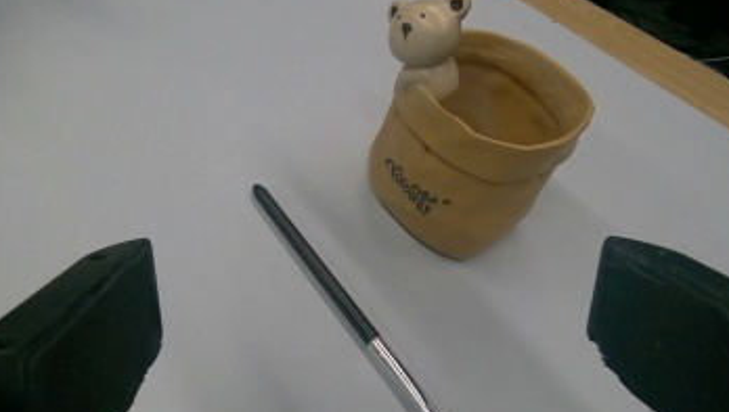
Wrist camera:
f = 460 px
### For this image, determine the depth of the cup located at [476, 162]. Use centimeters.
17.7 centimeters

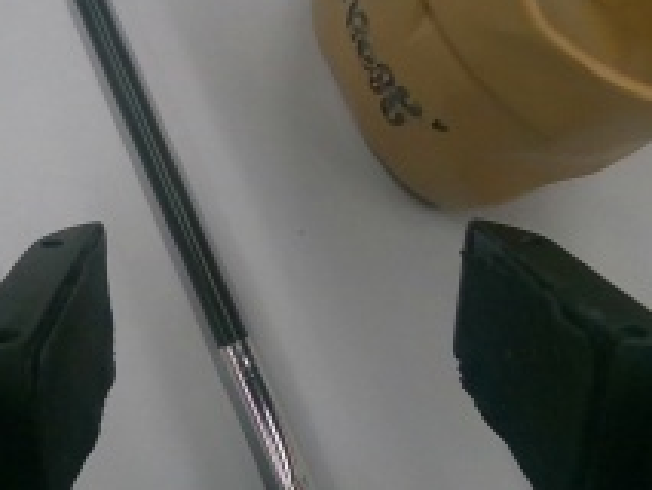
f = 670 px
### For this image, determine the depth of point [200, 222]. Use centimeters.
16.1 centimeters

